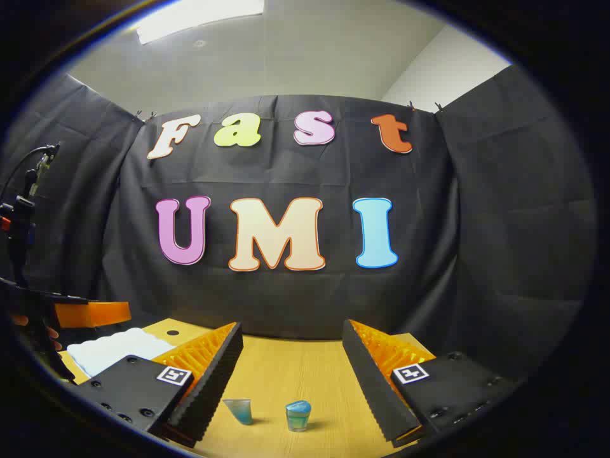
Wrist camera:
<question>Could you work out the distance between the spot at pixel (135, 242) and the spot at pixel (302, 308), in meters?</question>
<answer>0.865</answer>
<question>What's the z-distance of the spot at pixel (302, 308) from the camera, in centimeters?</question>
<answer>71.5</answer>
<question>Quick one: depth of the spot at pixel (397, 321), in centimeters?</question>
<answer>70.7</answer>
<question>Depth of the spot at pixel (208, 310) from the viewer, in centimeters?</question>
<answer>72.0</answer>
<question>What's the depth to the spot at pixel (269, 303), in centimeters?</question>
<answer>72.1</answer>
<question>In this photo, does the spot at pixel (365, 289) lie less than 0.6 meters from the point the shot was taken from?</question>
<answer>No</answer>
